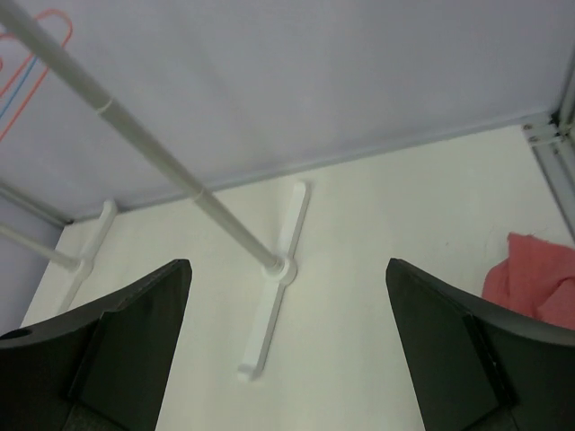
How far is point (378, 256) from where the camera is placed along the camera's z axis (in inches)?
22.48

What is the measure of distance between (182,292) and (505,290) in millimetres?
380

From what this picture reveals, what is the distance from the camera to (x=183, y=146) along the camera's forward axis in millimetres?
723

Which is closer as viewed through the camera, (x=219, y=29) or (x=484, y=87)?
(x=219, y=29)

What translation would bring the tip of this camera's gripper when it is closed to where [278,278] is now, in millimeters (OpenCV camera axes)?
(-20, 80, 443)

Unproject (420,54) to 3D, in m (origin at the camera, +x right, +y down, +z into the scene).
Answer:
(0.197, -0.250, 0.529)

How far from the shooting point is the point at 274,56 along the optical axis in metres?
0.543

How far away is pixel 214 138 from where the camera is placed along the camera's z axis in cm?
70.1

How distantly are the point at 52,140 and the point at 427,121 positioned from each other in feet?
2.469

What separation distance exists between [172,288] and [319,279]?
47.6 centimetres

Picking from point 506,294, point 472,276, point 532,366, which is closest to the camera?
point 532,366

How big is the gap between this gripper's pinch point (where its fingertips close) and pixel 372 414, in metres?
0.405

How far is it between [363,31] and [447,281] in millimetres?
383

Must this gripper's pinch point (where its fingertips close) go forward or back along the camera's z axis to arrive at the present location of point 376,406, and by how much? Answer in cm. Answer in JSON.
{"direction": "forward", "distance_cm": 31.3}

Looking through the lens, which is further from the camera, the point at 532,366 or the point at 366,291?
the point at 366,291

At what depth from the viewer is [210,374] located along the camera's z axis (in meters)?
0.572

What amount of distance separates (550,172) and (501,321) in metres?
0.601

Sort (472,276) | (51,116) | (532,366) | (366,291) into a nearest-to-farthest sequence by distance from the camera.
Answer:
(532,366) → (472,276) → (366,291) → (51,116)

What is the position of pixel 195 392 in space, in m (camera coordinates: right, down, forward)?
(-0.155, 0.281, 0.566)

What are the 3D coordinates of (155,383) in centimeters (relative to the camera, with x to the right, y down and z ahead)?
(-4.4, 5.3, 11.2)

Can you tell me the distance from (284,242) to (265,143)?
0.210 m

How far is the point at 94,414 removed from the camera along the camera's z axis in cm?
7.8

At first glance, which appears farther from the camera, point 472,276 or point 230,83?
point 230,83

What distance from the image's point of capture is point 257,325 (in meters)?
0.571

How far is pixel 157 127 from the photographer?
682 mm

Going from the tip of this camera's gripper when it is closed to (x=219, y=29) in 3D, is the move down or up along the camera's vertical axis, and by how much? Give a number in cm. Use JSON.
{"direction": "up", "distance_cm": 29.8}

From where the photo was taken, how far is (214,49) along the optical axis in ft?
1.767
